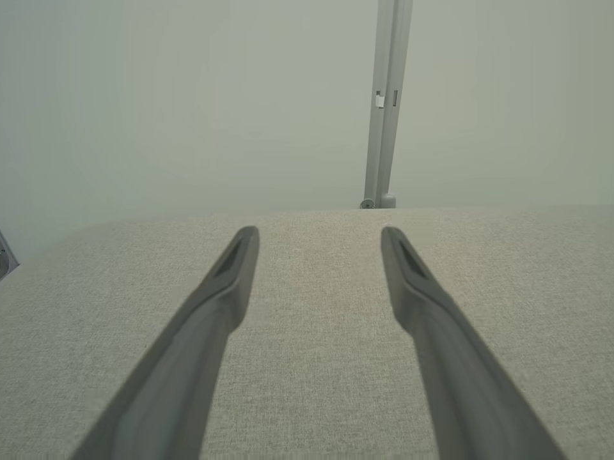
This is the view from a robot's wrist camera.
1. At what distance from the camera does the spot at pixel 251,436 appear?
0.212 m.
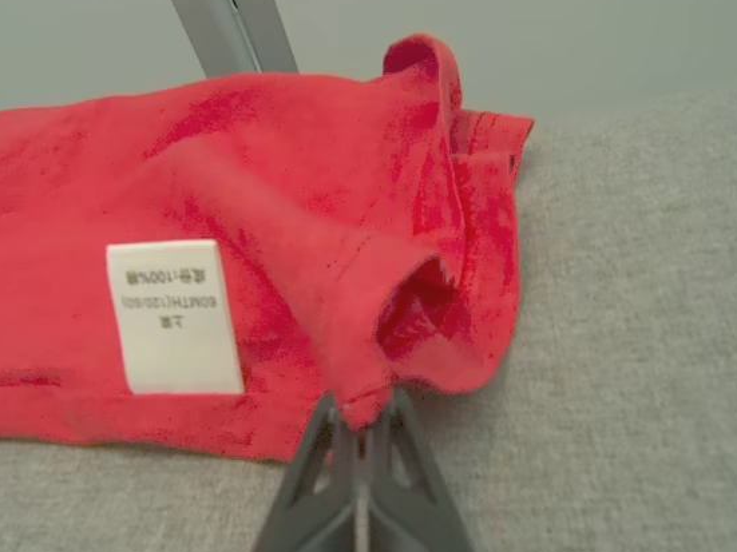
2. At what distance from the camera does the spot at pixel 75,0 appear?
0.499 m.
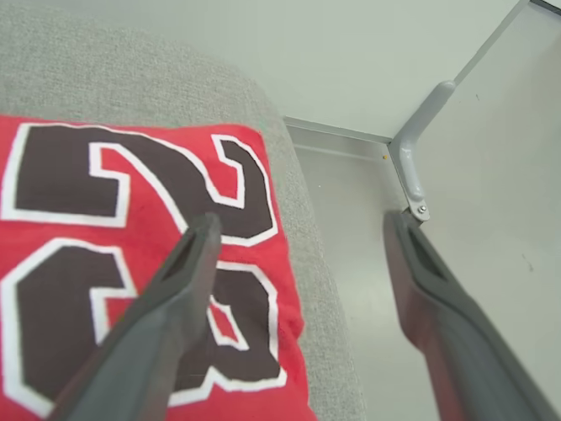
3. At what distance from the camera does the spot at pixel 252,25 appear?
0.626 m.
